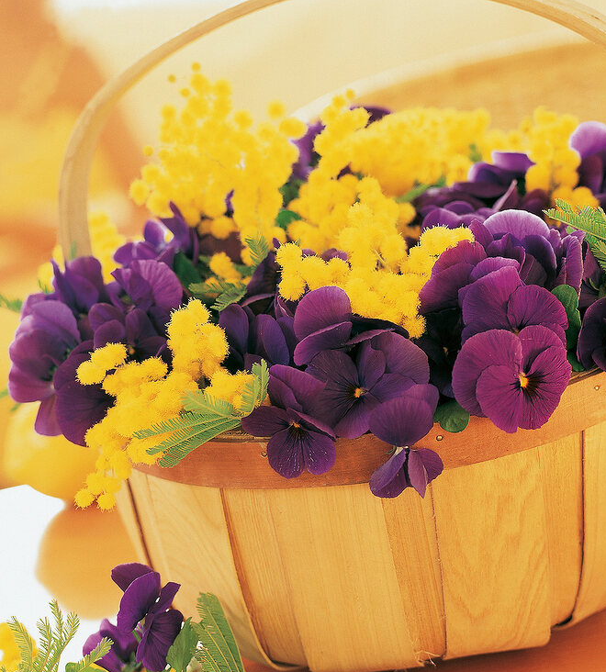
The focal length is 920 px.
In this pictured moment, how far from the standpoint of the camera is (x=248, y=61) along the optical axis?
175cm

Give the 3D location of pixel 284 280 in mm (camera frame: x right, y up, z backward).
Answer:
(-10, 29, -488)

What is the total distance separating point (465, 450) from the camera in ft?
1.57

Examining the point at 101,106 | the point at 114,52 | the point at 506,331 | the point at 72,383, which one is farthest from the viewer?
the point at 114,52

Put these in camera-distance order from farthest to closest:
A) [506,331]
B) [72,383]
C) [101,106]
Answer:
[101,106], [72,383], [506,331]

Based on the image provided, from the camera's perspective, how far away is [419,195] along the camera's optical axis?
0.67m

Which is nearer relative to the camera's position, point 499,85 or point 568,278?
point 568,278

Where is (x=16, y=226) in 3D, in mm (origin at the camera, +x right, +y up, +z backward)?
(-501, 192, -1614)

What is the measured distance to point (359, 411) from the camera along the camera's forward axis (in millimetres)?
458

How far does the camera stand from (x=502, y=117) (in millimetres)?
1190

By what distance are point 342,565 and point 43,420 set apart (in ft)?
0.69

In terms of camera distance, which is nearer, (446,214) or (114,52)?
(446,214)

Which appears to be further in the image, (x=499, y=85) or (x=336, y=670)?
(x=499, y=85)

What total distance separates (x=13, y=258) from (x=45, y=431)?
112 cm

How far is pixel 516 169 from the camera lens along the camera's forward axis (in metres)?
0.66

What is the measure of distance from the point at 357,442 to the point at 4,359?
4.14ft

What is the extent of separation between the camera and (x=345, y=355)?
46cm

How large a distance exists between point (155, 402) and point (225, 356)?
0.15 ft

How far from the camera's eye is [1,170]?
1.63 m

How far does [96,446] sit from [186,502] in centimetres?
6

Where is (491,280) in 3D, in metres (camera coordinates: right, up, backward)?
(0.09, 0.03, -0.45)

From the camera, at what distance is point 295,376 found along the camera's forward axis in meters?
0.45

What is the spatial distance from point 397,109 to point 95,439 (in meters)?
0.82
